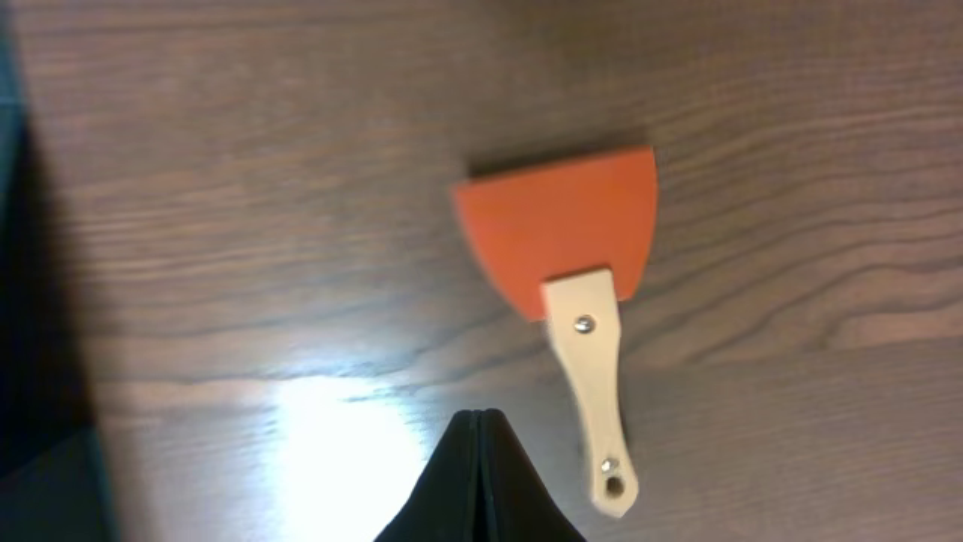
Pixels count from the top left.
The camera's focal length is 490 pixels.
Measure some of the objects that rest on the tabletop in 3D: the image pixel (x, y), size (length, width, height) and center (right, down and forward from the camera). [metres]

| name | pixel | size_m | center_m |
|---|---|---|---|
| orange scraper | [563, 243] | [0.194, 0.090, 0.027] | [0.042, 0.043, 0.247] |

